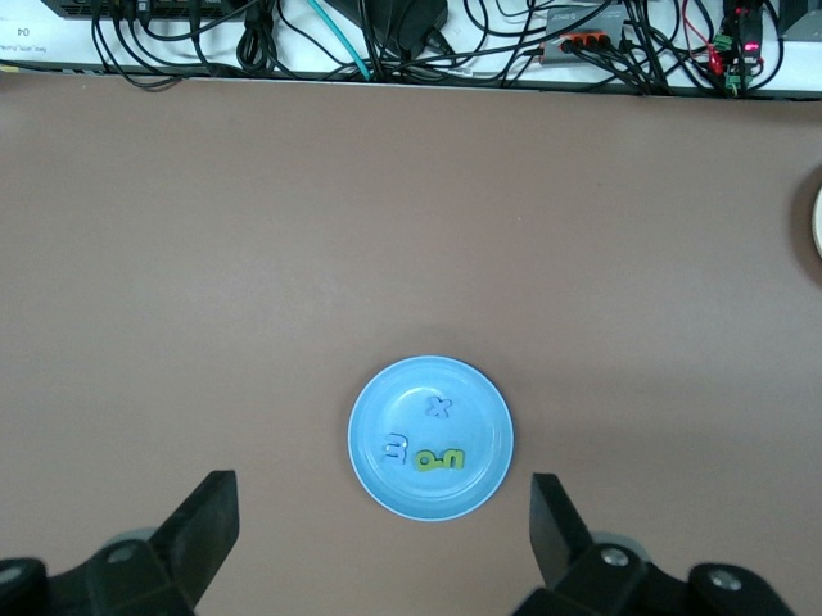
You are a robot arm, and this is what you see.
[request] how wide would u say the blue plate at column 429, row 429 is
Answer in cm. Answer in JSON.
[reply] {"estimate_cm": 20.0}
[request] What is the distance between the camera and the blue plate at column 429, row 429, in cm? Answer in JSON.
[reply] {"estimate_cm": 62.2}
